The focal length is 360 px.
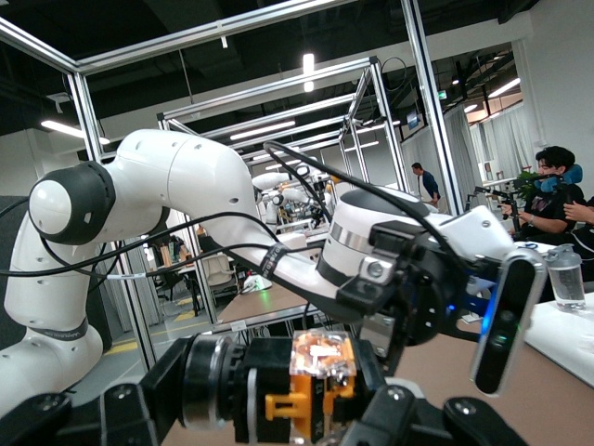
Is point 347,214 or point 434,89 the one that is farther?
point 434,89

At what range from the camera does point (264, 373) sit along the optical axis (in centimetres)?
12.1

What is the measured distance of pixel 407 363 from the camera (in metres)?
1.04

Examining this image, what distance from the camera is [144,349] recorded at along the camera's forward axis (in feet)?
4.04

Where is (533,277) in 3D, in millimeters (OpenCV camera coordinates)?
(163, 37, 249)

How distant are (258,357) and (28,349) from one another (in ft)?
2.07

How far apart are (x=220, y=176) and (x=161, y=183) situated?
8.5 cm

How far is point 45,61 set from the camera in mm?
1100

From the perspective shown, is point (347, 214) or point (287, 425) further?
point (347, 214)

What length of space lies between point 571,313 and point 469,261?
3.613ft

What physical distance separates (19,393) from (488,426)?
671 mm

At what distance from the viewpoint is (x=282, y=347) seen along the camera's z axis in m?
0.13

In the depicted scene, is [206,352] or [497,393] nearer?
[206,352]

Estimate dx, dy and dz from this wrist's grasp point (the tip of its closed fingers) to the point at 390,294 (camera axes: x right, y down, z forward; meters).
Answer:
(0.082, -0.006, 0.116)

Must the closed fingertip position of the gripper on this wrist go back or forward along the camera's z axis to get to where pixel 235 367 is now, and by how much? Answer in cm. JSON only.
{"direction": "back", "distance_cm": 3.5}

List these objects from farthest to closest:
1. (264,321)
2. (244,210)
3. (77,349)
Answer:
(264,321), (77,349), (244,210)

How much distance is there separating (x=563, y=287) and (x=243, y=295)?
1929 mm

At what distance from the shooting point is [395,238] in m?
0.28

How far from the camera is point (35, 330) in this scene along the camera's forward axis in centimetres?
57.5

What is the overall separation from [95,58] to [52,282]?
982mm

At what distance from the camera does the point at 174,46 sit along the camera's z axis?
3.953 ft

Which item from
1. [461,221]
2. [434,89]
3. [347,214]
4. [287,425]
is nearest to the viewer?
[287,425]

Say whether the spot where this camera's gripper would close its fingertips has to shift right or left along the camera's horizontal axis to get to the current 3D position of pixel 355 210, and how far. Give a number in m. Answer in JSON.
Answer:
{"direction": "right", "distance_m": 0.059}

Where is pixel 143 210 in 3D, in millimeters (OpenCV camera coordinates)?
(-222, -20, 509)

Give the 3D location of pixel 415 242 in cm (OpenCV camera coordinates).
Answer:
(9.1, 1.4, 28.1)

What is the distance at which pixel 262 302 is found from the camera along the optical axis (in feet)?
7.27

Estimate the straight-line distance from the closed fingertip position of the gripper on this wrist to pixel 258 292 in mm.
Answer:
2448
